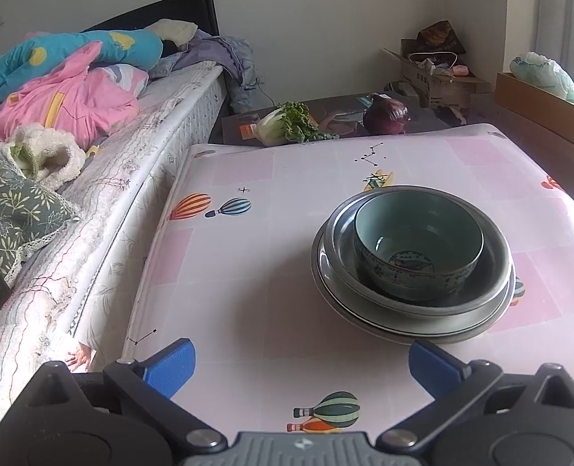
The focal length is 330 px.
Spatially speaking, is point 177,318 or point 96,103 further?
point 96,103

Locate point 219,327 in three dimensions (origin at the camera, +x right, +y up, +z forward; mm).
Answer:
(-65, -90, 305)

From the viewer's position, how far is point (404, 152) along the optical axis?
523 mm

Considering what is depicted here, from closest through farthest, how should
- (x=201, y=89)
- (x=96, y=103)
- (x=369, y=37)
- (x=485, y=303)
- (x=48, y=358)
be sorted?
1. (x=485, y=303)
2. (x=48, y=358)
3. (x=96, y=103)
4. (x=201, y=89)
5. (x=369, y=37)

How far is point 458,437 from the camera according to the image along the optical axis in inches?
2.00

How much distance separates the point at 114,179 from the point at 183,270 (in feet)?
0.829

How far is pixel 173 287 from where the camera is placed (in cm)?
35.5

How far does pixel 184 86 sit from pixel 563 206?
3.513ft

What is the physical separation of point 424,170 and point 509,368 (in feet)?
1.083

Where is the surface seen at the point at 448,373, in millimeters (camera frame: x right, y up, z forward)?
(55, -47, 95)

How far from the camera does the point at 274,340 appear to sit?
0.287m

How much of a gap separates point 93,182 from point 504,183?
669mm

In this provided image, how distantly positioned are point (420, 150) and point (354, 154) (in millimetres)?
116

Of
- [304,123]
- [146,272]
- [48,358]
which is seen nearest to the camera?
[48,358]

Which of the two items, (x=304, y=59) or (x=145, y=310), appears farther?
(x=304, y=59)

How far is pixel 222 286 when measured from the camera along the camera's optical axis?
346 mm

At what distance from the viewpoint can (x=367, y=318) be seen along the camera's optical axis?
24.4 centimetres

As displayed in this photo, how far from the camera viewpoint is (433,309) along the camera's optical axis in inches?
8.82

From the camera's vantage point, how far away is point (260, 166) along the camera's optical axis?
1.776ft

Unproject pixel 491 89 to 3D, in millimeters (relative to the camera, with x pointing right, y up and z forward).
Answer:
(1000, 748, 1313)

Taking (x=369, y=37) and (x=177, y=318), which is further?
(x=369, y=37)

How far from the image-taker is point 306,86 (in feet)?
6.013

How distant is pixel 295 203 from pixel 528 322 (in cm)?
32.1
